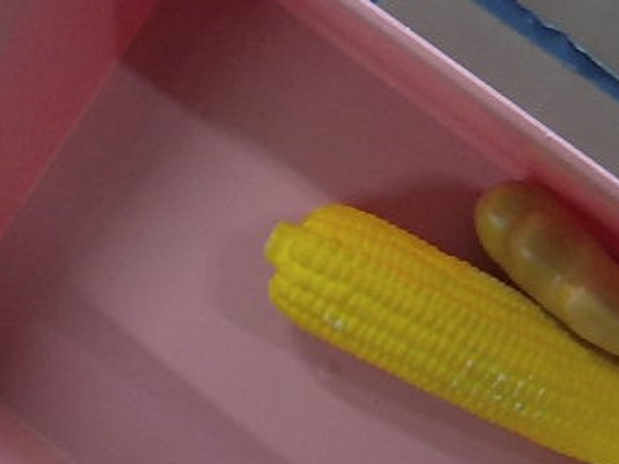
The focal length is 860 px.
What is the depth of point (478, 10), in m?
0.338
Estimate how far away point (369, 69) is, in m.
0.346
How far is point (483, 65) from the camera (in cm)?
34.0
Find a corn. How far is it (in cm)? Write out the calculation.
Position in the image: (356, 282)
Endpoints: (476, 414), (532, 302)
Size in pixels = √((532 - 476)² + (414 - 302)²) = 125 px
Physical size ≈ 4.5 cm
Distance from the camera = focal length · physical size / size in pixels = 860 · 4.5 / 125 = 31.0 cm
